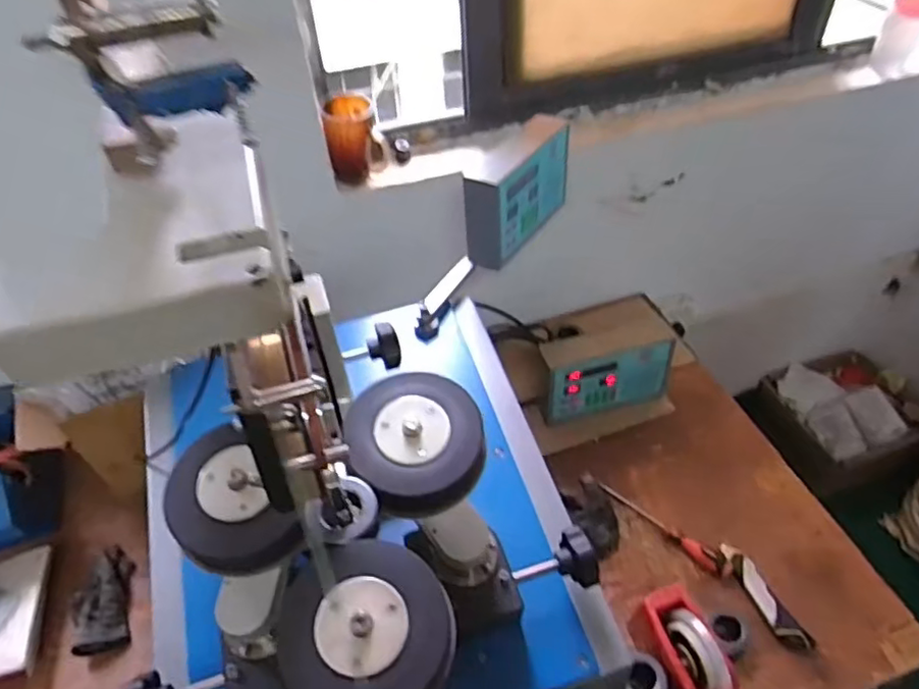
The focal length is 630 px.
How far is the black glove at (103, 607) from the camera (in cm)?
92.6
